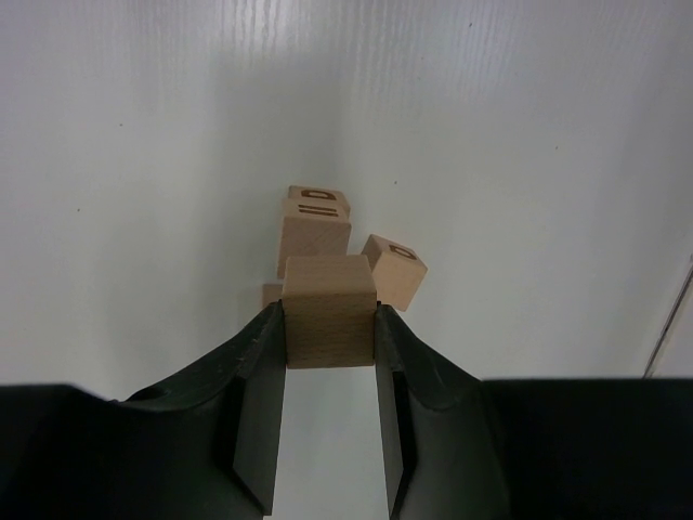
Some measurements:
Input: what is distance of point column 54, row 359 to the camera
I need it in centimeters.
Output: About 24.9 centimeters
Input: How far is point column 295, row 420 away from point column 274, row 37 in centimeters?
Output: About 24.0 centimeters
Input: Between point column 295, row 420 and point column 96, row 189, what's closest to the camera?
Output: Point column 96, row 189
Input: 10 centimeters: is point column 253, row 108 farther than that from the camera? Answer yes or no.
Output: Yes
